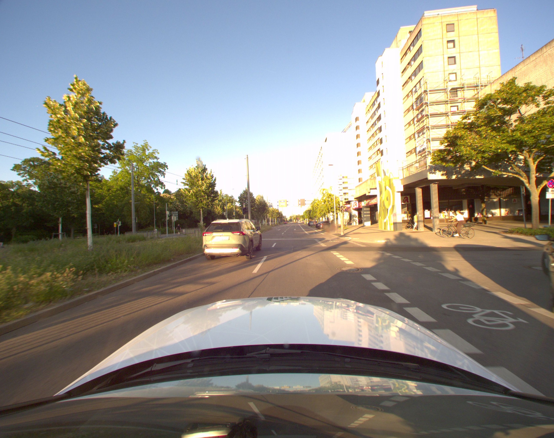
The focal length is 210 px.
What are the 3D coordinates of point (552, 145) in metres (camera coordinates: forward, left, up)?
(12.06, -15.80, 4.12)

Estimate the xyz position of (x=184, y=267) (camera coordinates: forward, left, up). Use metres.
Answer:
(7.13, 3.30, -1.67)

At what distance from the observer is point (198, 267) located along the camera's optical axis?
720 cm

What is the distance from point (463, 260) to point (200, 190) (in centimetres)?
1502

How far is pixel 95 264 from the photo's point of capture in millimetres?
6348

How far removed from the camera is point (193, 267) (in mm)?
7067

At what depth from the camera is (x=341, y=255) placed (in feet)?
28.5

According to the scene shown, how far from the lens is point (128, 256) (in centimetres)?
680

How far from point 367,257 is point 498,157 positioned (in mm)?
14746

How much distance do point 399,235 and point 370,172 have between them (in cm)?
5212

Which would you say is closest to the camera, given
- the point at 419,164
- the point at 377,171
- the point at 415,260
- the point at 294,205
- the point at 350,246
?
the point at 415,260

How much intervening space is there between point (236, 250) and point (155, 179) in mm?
51623

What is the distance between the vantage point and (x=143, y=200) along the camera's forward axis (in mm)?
42227

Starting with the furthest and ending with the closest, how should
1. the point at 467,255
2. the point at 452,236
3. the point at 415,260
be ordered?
1. the point at 452,236
2. the point at 467,255
3. the point at 415,260

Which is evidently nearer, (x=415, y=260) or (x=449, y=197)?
(x=415, y=260)

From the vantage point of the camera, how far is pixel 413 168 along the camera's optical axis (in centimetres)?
1969

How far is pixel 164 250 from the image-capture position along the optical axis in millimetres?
7922

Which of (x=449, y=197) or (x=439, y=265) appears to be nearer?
(x=439, y=265)

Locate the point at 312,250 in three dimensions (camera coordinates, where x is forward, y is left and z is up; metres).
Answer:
(10.47, -1.59, -1.63)

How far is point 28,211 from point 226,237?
4548 cm

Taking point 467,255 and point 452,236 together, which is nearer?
point 467,255

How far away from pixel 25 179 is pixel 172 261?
8920cm

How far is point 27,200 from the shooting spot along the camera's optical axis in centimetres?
3880
